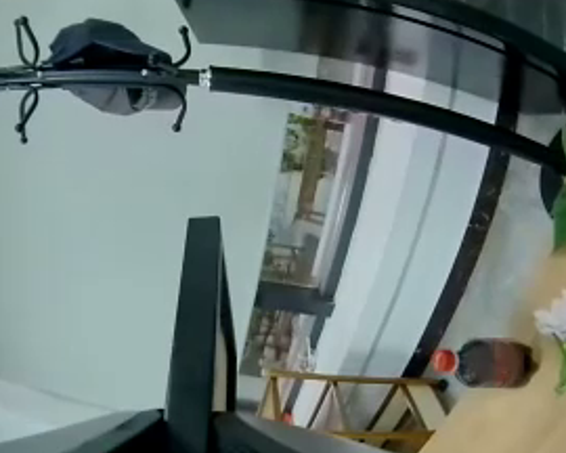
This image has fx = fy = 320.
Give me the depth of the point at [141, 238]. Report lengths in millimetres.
The distance between the lens and the point at [141, 238] is 1157 mm.
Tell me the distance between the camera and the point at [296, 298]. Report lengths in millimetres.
From where the picture was taken, the point at [296, 298] is about 1345 mm away.
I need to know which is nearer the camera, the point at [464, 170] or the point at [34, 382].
For the point at [464, 170] versus the point at [34, 382], closer to the camera is the point at [464, 170].
